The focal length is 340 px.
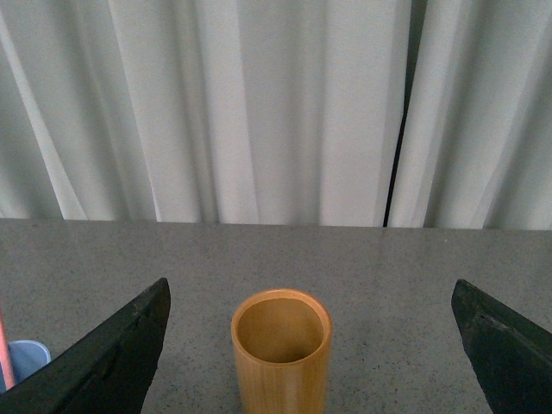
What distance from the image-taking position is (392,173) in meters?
0.63

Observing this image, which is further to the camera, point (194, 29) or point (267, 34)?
point (194, 29)

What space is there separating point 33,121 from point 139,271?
0.32 m

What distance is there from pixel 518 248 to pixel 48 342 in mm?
720

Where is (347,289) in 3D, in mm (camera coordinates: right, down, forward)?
(103, 113, 498)

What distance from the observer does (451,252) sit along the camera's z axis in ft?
1.87

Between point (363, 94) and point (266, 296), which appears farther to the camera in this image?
point (363, 94)

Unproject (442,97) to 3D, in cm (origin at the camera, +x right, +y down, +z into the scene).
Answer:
(25.1, -17.3, 51.4)

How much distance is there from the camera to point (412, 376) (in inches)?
14.75

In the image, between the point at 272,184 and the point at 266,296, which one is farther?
the point at 272,184

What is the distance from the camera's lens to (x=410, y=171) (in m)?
0.59

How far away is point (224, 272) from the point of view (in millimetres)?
537

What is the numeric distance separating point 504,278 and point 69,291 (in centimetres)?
65.1

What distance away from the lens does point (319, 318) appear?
289 mm

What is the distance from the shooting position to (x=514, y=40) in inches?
18.75

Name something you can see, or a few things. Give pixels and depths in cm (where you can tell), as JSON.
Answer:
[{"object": "blue cup", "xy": [25, 357], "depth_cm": 29.7}, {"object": "chopstick", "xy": [4, 349], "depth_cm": 27.9}, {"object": "holder", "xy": [282, 357]}]

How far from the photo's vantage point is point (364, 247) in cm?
58.6

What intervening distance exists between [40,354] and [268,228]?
0.41m
